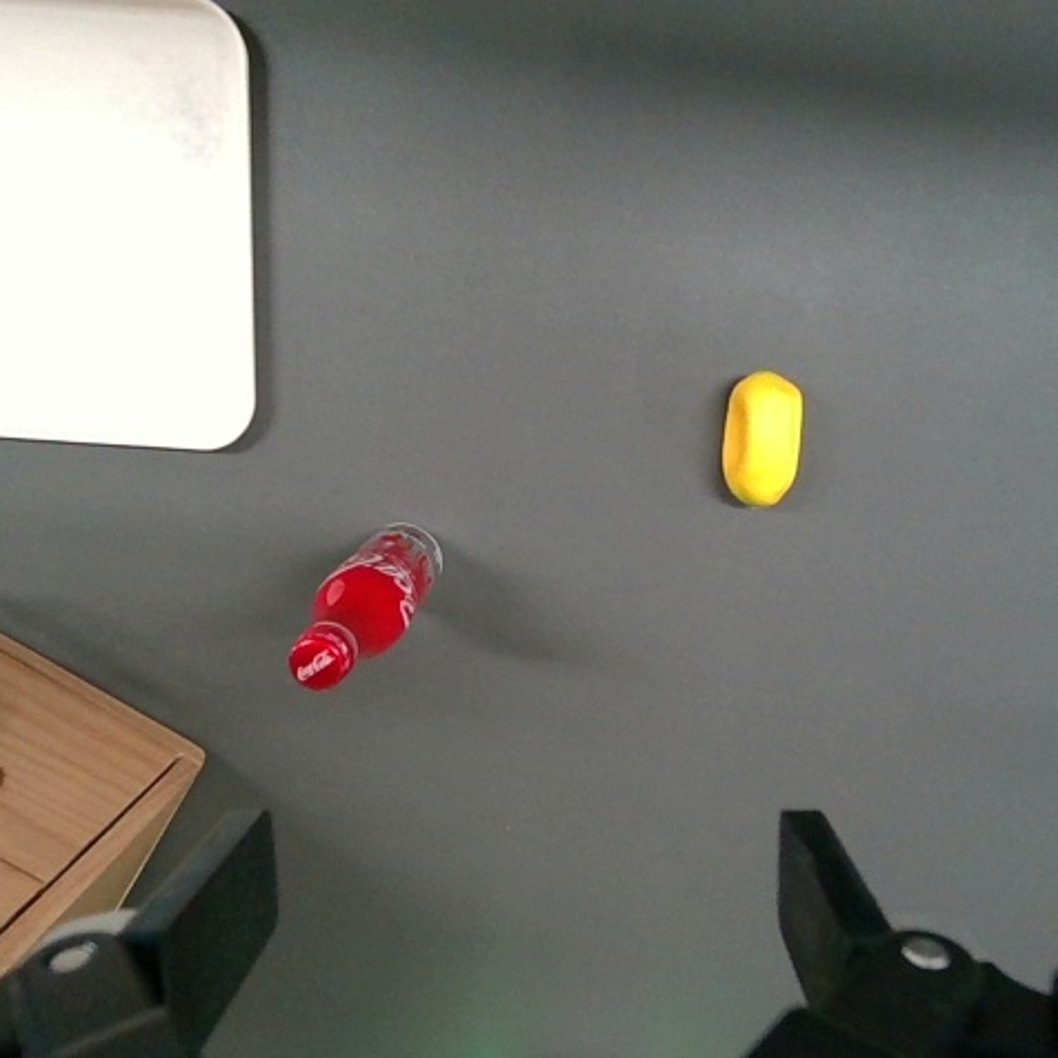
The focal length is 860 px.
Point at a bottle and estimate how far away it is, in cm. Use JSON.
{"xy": [370, 599], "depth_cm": 45.7}
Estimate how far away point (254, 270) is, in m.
0.537
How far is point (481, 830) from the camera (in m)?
0.626
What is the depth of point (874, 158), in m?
0.519
